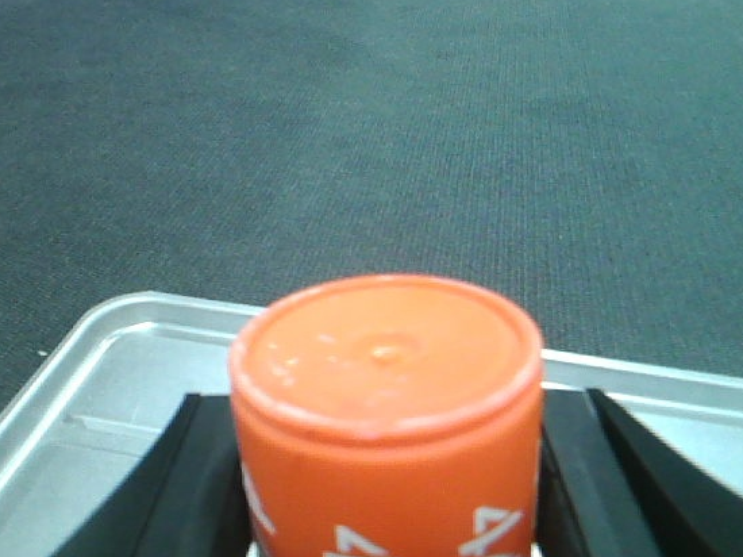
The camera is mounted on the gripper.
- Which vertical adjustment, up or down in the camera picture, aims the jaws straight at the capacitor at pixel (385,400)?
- up
